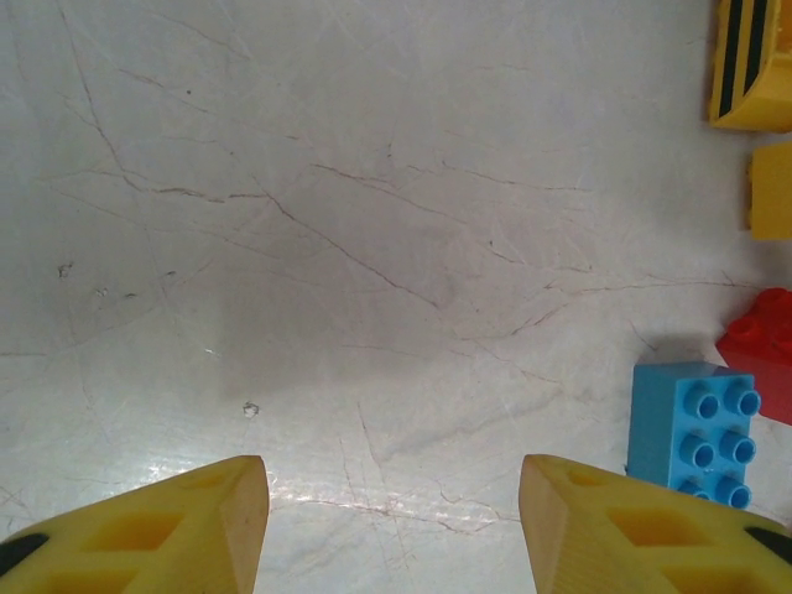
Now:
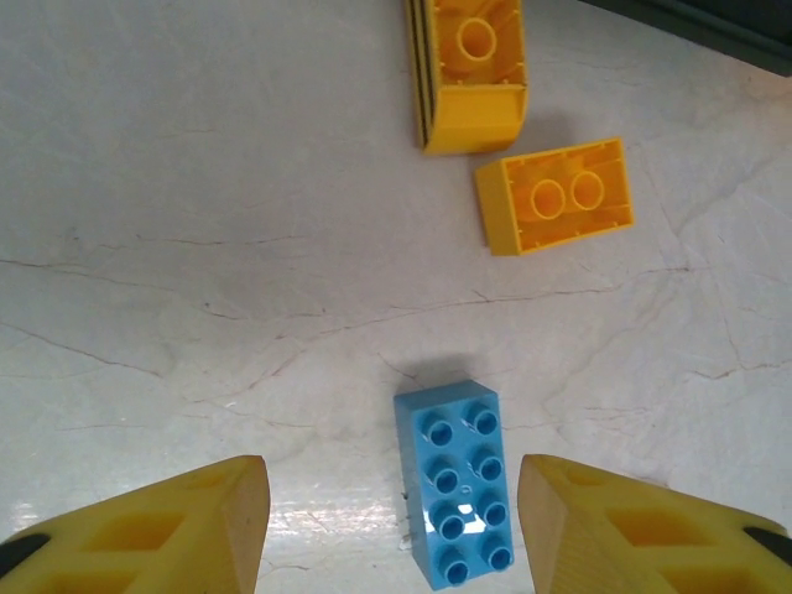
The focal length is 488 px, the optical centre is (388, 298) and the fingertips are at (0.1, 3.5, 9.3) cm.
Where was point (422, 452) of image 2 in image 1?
[680, 423]
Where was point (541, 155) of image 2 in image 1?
out of view
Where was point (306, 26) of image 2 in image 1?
out of view
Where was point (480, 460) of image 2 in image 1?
[735, 441]
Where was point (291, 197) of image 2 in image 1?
[582, 148]
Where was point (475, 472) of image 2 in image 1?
[728, 452]
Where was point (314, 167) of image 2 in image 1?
[607, 122]
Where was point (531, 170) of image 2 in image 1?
out of view
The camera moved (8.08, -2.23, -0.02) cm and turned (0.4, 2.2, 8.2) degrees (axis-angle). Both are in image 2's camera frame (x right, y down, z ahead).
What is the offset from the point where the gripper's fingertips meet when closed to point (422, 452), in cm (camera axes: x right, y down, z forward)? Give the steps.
Same point in image 1: (680, 423)
Lens distortion: small
With the camera's turn undone = (680, 423) rotated by (-0.4, -2.2, -8.2) degrees = (670, 383)
Disparity in x = 670 - 422 = 248 px
Pixels from centre = 670 - 388 = 282 px
Depth = (focal length * move right - pixels from centre * move ahead) / disparity = (488 * 8.08 - 282 * (-0.02)) / 248 = (3943.04 - (-5.64)) / 248 = 3948.68 / 248 = 15.9 cm
Right of the camera = (x - centre x) * depth / focal length = (422 - 388) * 15.9 / 488 = 1.1 cm
Down from the camera = (y - centre y) * depth / focal length = (452 - 298) * 15.9 / 488 = 5.0 cm
From the fingertips = (right, down, depth) - fingertips = (1.1, 5.0, 15.9) - (0.1, 3.5, 9.3) = (1.0, 1.5, 6.6) cm
Would the fingertips close on that exact spot? no
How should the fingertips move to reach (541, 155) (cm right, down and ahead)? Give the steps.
Same point in image 1: out of view, so can't triangulate
Depth by eye: about 15.7 cm
Right of the camera = (x - centre x) * depth / focal length = (541 - 388) * 15.7 / 488 = 4.9 cm
Down from the camera = (y - centre y) * depth / focal length = (155 - 298) * 15.7 / 488 = -4.6 cm
From the fingertips = (right, down, depth) - fingertips = (4.9, -4.6, 15.7) - (0.1, 3.5, 9.3) = (4.8, -8.1, 6.4) cm
Would the fingertips close on that exact spot? no
